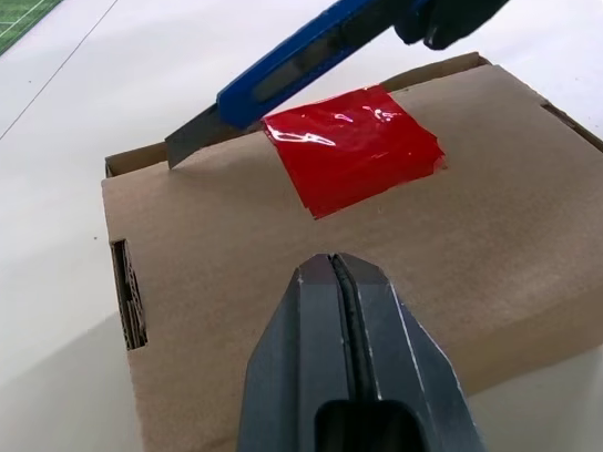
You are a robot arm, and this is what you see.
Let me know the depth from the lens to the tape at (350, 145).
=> Looks like 144 mm.
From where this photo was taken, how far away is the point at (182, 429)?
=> That's 85 mm.
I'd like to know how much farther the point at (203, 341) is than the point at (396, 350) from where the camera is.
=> Estimated 39 mm.
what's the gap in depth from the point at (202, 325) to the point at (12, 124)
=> It's 213 mm deeper.
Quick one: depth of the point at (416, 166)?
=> 140 mm or so.
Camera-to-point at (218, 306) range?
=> The depth is 108 mm.
